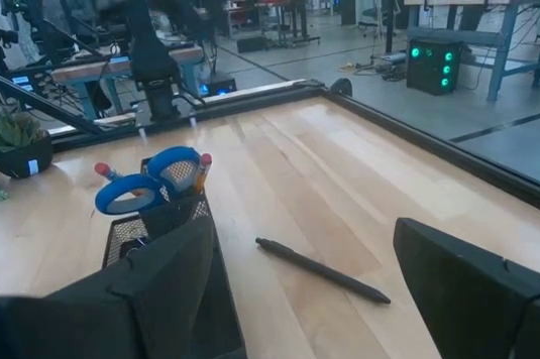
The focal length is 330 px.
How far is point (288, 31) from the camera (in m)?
4.378
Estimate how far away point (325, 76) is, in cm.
360.6
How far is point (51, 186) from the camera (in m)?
0.538
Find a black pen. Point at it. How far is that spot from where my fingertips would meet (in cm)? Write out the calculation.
Where the fingertips would meet: pixel (310, 236), depth ≈ 10.9 cm
Black pen: pixel (323, 271), depth ≈ 30.5 cm
Ahead = object depth − fingertip depth = 30.5 − 10.9 = 19.6 cm
Right of the fingertips ≈ 3.1 cm
Down from the fingertips ≈ 6.7 cm
Straight-line distance = √(ahead² + right² + down²) = √(19.6² + 3.1² + 6.7²) = 20.9 cm
